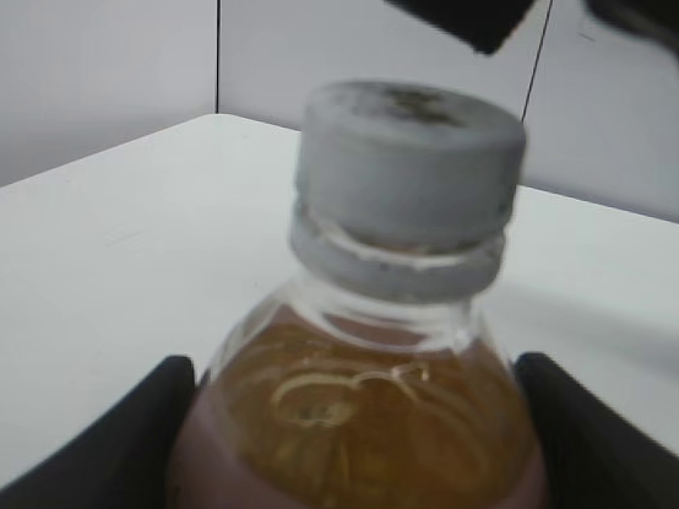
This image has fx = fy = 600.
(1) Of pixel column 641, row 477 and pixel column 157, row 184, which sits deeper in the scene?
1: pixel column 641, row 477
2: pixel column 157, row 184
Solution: 2
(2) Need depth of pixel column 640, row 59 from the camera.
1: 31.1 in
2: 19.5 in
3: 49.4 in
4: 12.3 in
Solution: 2
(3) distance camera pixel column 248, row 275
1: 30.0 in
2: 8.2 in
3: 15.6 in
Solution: 3
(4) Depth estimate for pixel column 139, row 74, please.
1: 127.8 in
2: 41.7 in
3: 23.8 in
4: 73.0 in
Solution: 3
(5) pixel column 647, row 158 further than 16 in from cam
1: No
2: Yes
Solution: 2
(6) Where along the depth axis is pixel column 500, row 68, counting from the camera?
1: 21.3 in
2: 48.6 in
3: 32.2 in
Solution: 1
